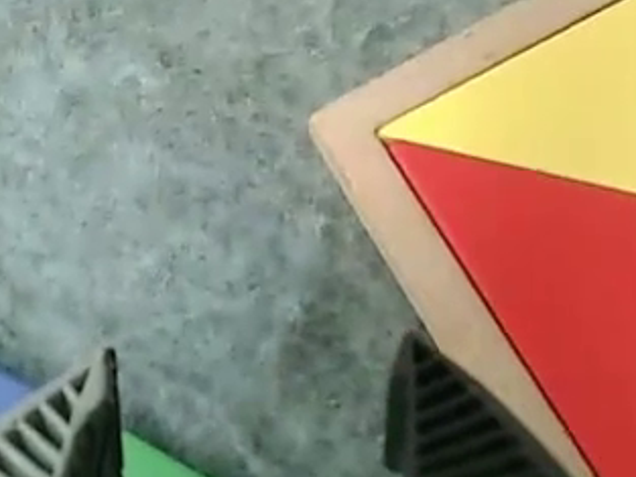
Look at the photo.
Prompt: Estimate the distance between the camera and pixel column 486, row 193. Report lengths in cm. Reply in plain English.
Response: Relative to the camera, pixel column 486, row 193 sits at a depth of 17.2 cm.

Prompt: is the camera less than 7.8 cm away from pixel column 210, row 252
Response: nope

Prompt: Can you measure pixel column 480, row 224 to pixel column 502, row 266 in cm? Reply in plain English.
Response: Measured in 3D, the distance from pixel column 480, row 224 to pixel column 502, row 266 is 0.9 cm.

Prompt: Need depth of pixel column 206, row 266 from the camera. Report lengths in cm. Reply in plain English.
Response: The camera's distance to pixel column 206, row 266 comes out to 17.7 cm.

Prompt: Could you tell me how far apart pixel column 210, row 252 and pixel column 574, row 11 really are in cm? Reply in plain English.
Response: As the crow flies, pixel column 210, row 252 to pixel column 574, row 11 is 8.2 cm.

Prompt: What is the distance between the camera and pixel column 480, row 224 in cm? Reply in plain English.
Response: Seen from the camera, pixel column 480, row 224 lies at a depth of 17.0 cm.

